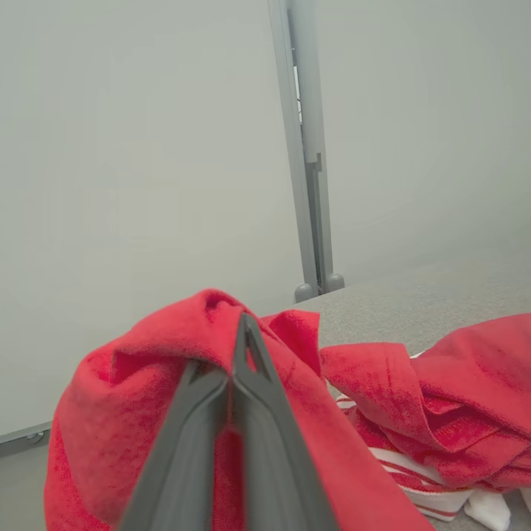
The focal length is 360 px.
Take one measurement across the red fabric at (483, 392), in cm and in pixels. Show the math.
Physical size ~ 10.7 cm
Edge pixels: (472, 326), (500, 490)
Apparent size = sqrt((500 - 472)**2 + (490 - 326)**2) = 166 px
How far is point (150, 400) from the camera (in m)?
0.099
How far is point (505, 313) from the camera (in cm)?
36.7
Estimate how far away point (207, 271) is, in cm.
75.7
